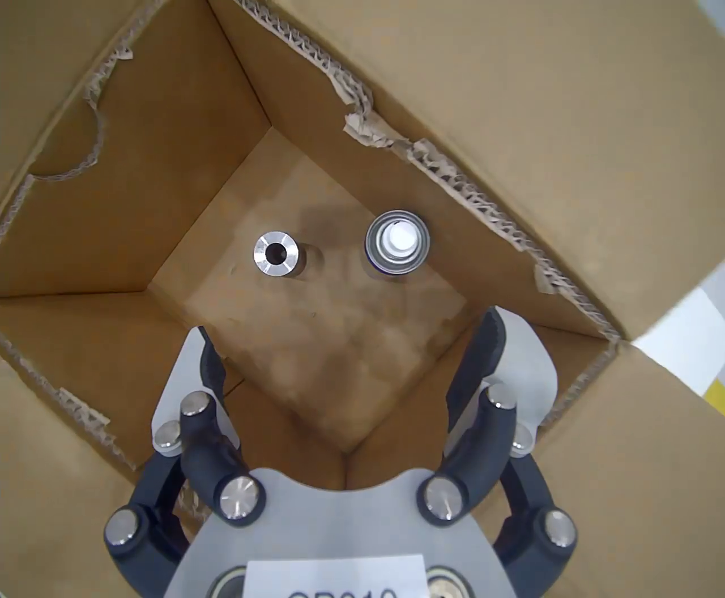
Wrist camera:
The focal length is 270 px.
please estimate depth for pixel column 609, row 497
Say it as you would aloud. Five inches
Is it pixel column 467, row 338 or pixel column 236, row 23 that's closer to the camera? Pixel column 236, row 23
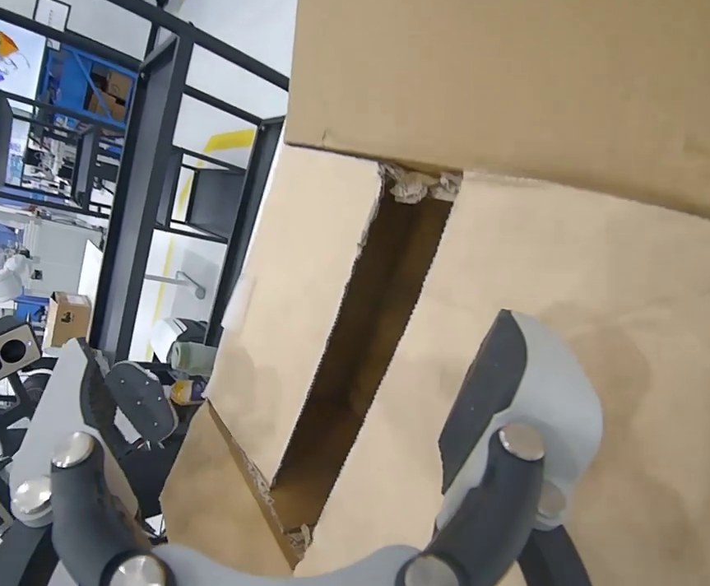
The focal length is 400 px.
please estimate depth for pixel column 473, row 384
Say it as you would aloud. Four inches
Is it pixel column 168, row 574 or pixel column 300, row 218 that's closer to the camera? Pixel column 168, row 574
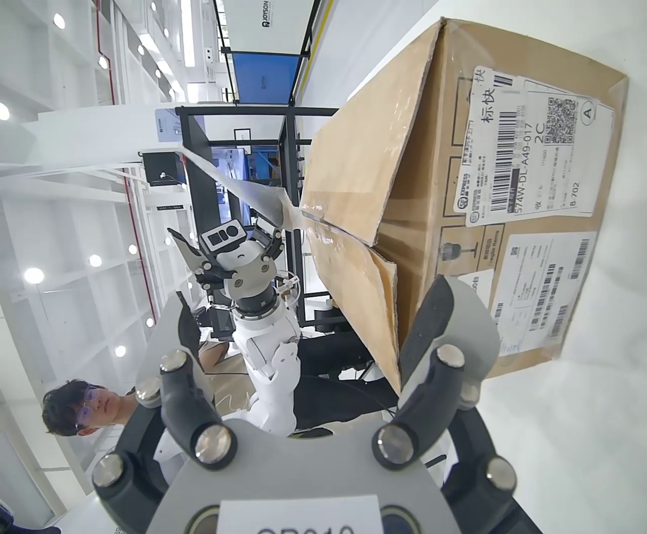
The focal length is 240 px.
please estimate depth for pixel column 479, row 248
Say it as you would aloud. Six inches
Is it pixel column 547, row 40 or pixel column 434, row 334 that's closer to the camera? Pixel column 434, row 334
